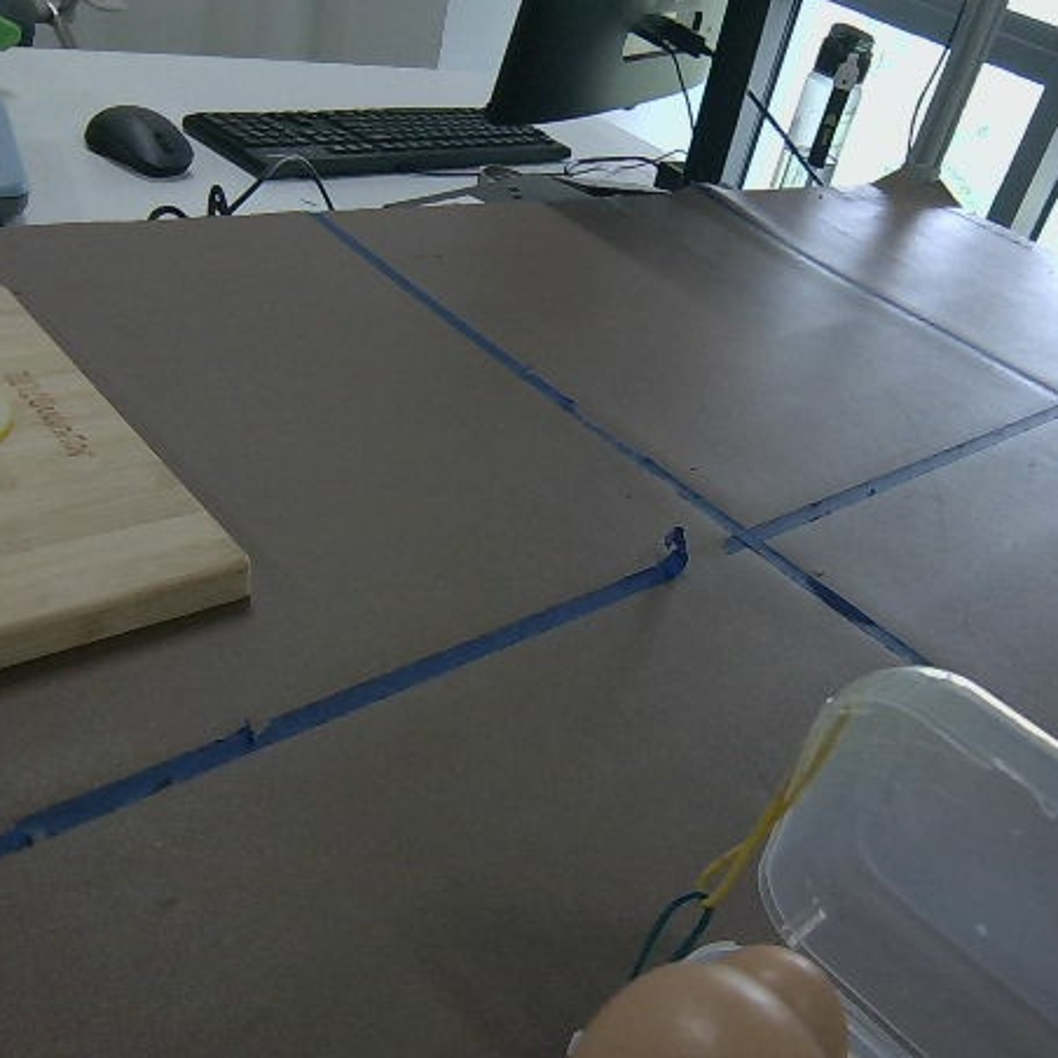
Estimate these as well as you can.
If the photo is cropped starting at the upper edge, would the mouse be removed before the lid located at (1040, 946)? yes
If a spotlight sweeping sideways lit the lid first and then the mouse, which way was it moving, right or left? left
If the lid were turned to face the mouse, would it be facing to the right or left in the photo? left
